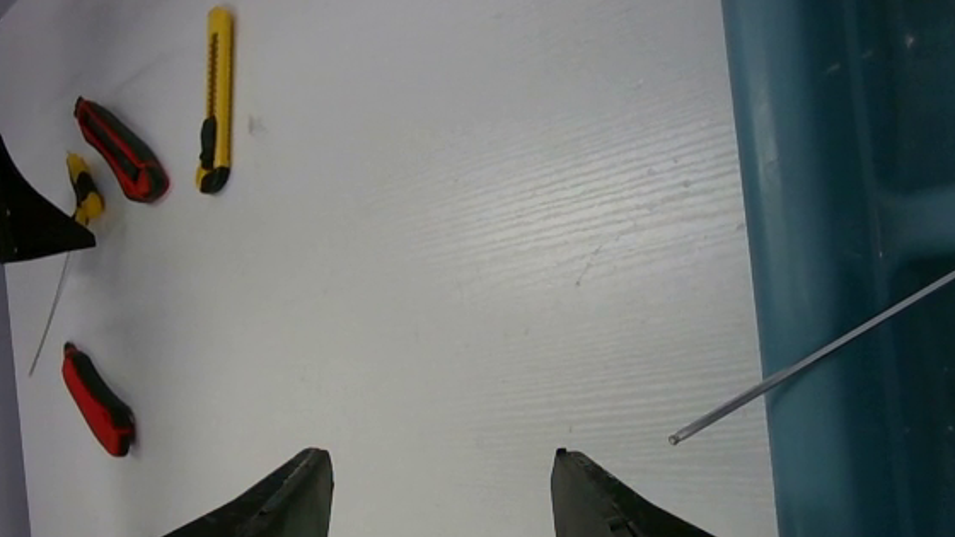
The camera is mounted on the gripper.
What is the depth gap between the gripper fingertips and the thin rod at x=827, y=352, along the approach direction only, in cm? The gripper's remaining advance to be level with the thin rod at x=827, y=352 is 3.2 cm.
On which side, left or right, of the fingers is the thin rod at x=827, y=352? To grasp the thin rod at x=827, y=352, the jaws have to slide right.
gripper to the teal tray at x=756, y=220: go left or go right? To grasp the teal tray at x=756, y=220, the jaws have to slide right.
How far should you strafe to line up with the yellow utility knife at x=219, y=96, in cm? The sideways correction needed to align the end effector with the yellow utility knife at x=219, y=96 is 15.7 cm to the left.
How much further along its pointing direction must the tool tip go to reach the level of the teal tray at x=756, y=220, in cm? Along the tool axis, the teal tray at x=756, y=220 sits beyond the tool tip by 6.6 cm.
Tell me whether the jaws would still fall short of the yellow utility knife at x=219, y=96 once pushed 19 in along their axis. nope
